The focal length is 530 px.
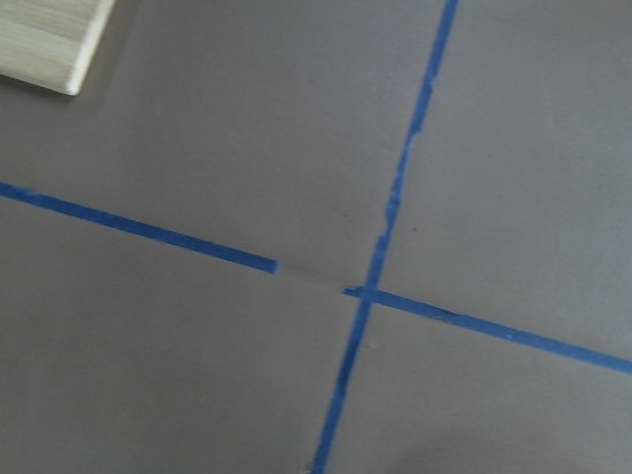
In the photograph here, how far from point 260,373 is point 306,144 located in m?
0.18

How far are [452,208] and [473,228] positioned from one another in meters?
0.02

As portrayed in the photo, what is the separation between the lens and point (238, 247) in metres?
0.40

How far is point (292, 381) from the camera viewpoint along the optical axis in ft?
1.29

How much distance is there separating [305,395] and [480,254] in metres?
0.17

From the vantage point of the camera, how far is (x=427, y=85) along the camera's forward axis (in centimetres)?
42.3

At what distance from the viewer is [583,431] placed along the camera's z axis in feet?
1.34

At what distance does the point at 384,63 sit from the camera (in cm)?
42.2

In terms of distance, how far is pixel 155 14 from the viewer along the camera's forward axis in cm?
41.0

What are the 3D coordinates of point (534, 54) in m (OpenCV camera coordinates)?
(0.179, -0.150, 0.434)

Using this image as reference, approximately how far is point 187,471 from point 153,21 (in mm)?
339

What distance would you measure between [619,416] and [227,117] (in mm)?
381

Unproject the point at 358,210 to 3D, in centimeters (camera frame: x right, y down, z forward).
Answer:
(3.3, -2.1, 40.9)

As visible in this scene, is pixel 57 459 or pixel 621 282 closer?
pixel 57 459

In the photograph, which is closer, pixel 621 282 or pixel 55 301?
pixel 55 301

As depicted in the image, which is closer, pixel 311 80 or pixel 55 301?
pixel 55 301

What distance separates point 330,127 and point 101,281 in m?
0.21

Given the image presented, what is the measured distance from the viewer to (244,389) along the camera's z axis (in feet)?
1.28

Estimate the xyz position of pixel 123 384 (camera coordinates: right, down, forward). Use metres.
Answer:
(-0.139, 0.106, 0.382)

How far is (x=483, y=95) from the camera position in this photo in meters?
0.43

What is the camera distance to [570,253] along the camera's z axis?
1.377 ft
